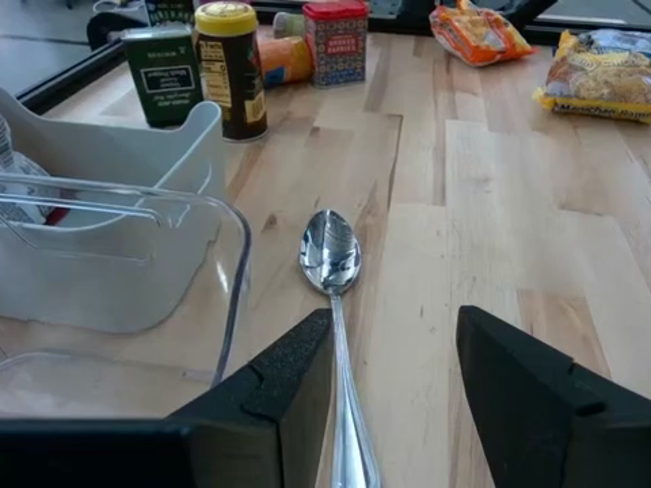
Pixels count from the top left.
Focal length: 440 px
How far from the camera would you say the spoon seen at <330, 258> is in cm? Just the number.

27

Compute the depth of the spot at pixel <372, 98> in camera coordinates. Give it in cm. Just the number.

49

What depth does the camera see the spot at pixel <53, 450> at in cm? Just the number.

4

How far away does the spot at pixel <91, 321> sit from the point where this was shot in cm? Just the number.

25

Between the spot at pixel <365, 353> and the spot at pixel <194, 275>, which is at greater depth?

spot at pixel <194, 275>

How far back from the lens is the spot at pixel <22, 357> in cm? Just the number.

24

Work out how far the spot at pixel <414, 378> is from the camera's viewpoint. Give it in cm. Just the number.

22

